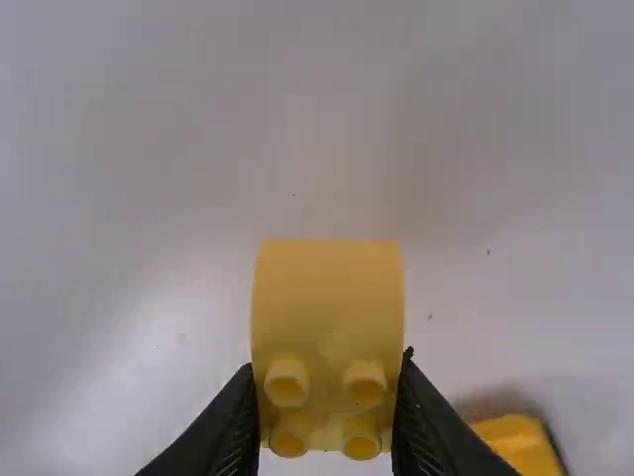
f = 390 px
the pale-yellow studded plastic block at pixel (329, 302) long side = 47 millimeters
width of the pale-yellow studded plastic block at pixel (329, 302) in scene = 31 millimeters
